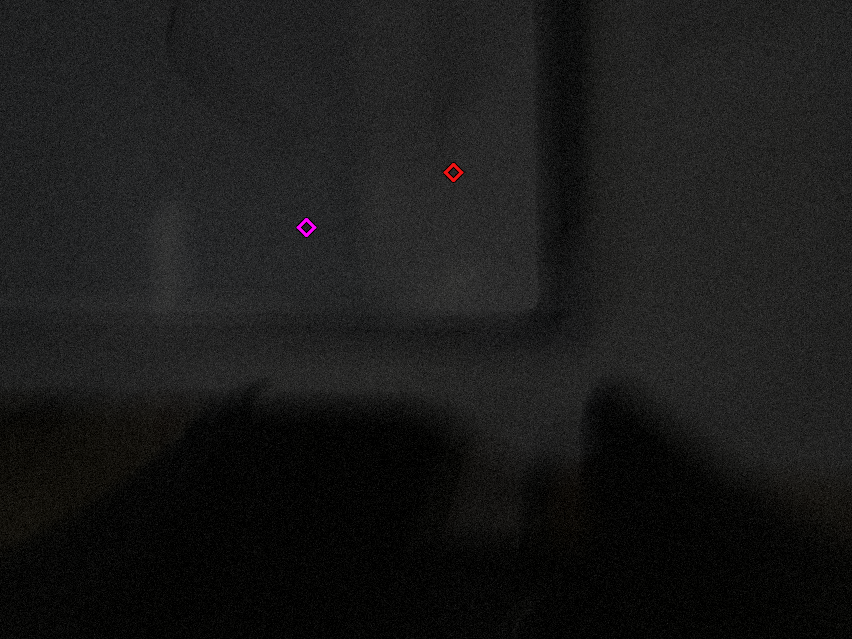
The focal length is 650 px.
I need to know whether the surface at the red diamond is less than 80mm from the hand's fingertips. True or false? False
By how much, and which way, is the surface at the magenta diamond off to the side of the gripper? 42mm left to line up with the surface at the magenta diamond.
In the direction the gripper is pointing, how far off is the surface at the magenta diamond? Around 143mm forward.
